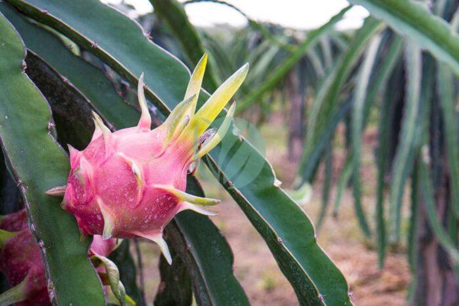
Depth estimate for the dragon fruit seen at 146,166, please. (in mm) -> 518 millimetres
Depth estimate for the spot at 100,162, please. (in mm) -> 517 millimetres
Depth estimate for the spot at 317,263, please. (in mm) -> 633 millimetres
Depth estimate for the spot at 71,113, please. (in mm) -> 656 millimetres
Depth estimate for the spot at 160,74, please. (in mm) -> 659 millimetres
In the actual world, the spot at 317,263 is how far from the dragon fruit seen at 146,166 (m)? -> 0.194 metres
